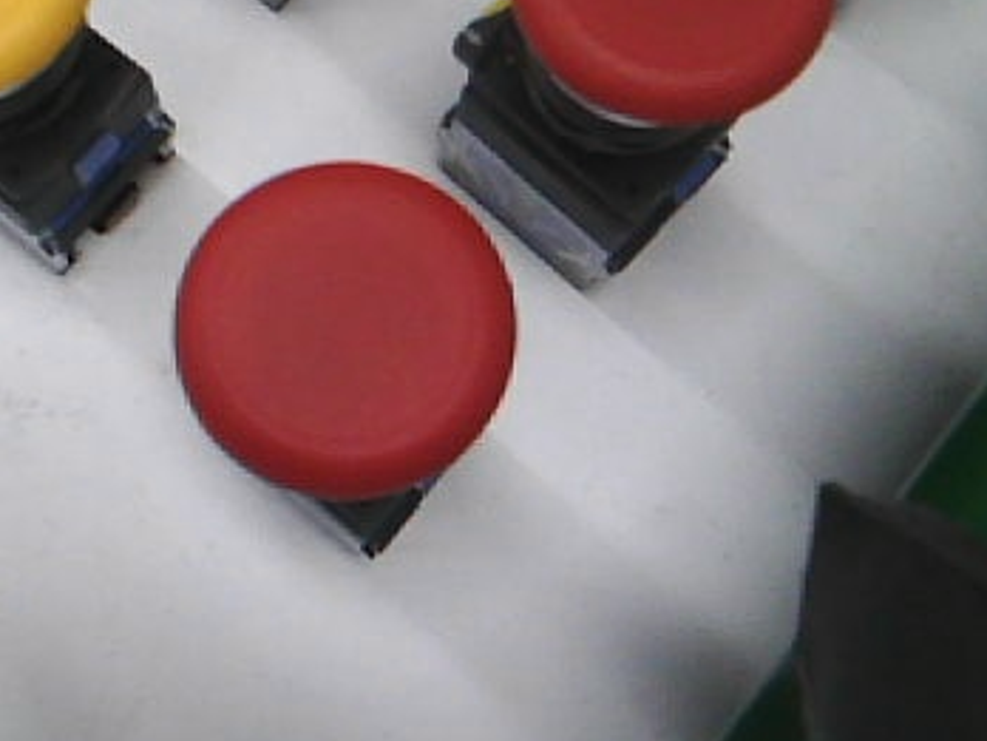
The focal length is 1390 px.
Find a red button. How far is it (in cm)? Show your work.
Location: (344, 305)
Opposite edges: (177, 330), (514, 330)
Size in the image = 514 - 177 = 337 px
Actual size ≈ 3.7 cm
Distance from the camera = focal length · actual size / size in the image = 1390 · 3.7 / 337 = 15.3 cm
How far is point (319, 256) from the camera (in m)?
0.15
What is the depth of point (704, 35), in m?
0.16
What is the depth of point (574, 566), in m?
0.22
